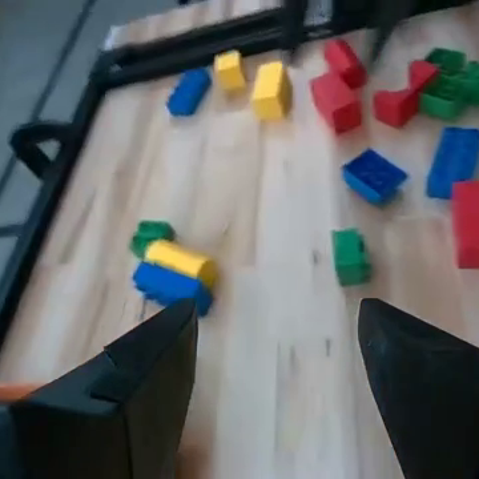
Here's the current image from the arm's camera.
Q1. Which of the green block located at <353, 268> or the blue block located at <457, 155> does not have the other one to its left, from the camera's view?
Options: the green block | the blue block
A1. the green block

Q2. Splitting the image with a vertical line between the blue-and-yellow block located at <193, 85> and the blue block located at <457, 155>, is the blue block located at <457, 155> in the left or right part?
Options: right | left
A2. right

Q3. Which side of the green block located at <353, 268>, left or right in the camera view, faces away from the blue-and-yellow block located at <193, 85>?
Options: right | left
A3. right

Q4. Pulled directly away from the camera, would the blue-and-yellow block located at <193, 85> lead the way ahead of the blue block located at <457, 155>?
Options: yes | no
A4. yes

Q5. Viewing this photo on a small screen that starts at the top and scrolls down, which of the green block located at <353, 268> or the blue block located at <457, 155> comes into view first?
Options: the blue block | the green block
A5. the blue block

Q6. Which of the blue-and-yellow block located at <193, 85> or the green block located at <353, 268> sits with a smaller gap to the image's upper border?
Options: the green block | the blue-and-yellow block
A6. the blue-and-yellow block

